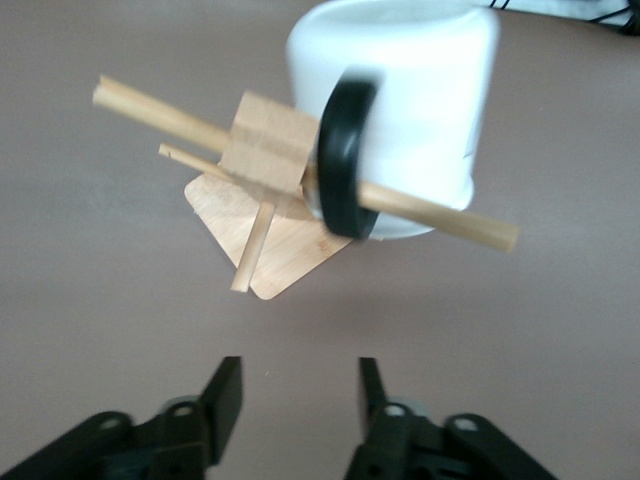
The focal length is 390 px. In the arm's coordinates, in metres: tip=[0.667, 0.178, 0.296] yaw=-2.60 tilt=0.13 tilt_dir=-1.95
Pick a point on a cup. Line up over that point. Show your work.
Cup: pixel (425, 50)
Going straight down, the gripper lands at: (290, 293)
Offset right in the image ≈ 0.045 m
Offset up in the image ≈ 0.129 m
Image right, in the arm's axes = (cos(yaw), sin(yaw)) = (cos(-2.60), sin(-2.60)) = (-0.857, -0.516)
Image up, in the arm's axes = (-sin(yaw), cos(yaw)) = (0.516, -0.857)
Move = offset right · image right + offset up · image up = 0.045 · (-0.857, -0.516) + 0.129 · (0.516, -0.857) = (0.028, -0.134) m
Target = tip + move = (0.667, 0.178) + (0.028, -0.134) = (0.695, 0.044) m
Distance to move = √(0.028² + (-0.134)²) = 0.137 m
Lined up to begin with (within 0.02 m)? 0.137 ≥ 0.02, so no
